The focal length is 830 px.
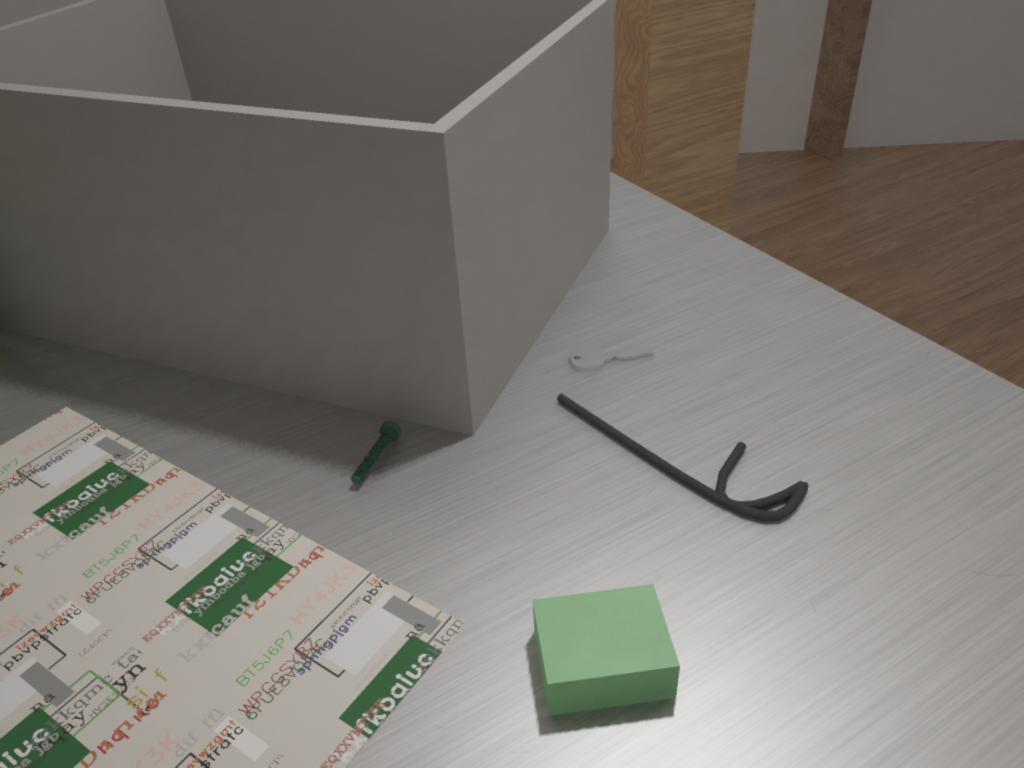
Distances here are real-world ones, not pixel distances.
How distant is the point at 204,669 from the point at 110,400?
0.724ft

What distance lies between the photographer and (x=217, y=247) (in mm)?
449

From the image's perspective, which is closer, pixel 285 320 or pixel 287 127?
pixel 287 127

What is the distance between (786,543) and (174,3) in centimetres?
61.7

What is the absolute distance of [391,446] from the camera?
455 mm

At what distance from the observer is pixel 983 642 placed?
13.34 inches

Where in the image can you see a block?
[604,649]

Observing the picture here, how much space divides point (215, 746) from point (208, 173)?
10.56 inches

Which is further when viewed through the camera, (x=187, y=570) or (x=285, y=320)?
(x=285, y=320)

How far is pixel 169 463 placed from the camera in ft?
1.482

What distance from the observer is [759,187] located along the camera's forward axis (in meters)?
2.747

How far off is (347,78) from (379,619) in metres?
0.450

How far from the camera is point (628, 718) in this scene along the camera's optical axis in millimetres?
320

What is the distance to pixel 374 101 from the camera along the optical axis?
0.651 meters

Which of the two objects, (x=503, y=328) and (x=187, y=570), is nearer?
(x=187, y=570)

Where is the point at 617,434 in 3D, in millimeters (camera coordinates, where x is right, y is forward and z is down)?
(56, 446, 27)

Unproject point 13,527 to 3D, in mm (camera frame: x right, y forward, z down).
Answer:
(-250, 418, 72)

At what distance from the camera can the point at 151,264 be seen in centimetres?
47.7
